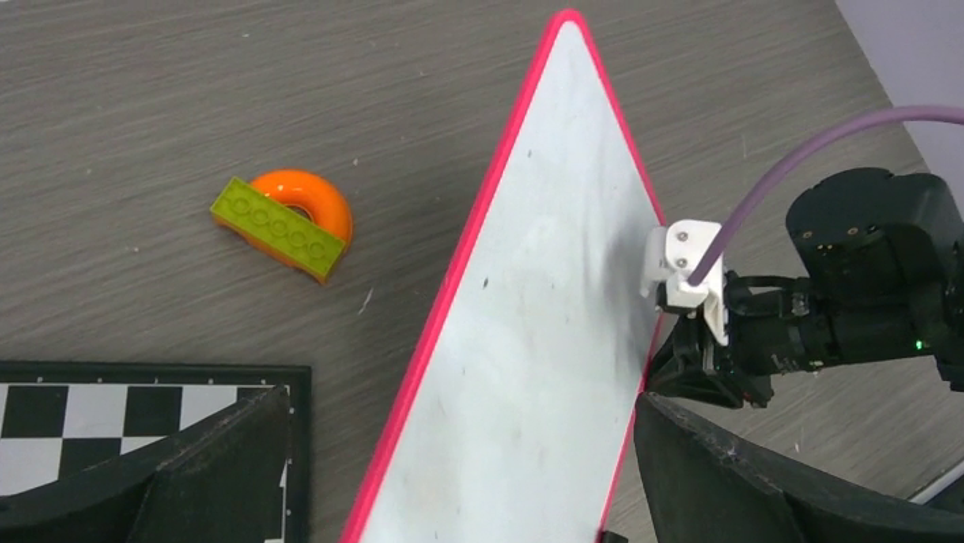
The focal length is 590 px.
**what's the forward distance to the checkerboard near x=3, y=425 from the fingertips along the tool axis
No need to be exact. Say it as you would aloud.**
eleven centimetres

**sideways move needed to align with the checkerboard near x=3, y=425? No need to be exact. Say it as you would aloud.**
thirty centimetres left

